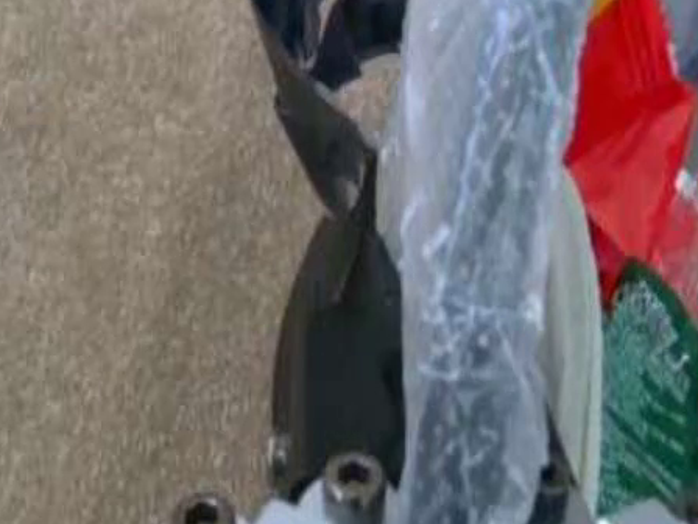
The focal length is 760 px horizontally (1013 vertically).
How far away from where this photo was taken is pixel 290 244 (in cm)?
37.9

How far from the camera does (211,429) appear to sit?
34.0cm

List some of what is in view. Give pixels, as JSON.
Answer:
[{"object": "green packet", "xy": [670, 404]}, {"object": "red wrapper", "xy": [638, 99]}]

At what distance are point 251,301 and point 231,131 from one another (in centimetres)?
7.1

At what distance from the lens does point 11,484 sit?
1.024ft

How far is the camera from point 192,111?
38.9 cm

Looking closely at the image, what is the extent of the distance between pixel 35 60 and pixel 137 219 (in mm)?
83

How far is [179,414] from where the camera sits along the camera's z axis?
1.114ft

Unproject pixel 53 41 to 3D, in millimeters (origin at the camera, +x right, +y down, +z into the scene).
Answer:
(-150, -84, 383)

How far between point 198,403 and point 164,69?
5.34 inches

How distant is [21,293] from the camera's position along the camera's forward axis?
1.111 ft

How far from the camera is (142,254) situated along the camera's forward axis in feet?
1.18

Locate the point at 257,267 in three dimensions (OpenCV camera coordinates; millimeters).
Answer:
(-45, 2, 371)

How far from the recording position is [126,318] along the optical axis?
13.67 inches

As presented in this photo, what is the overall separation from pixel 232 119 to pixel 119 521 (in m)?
0.16
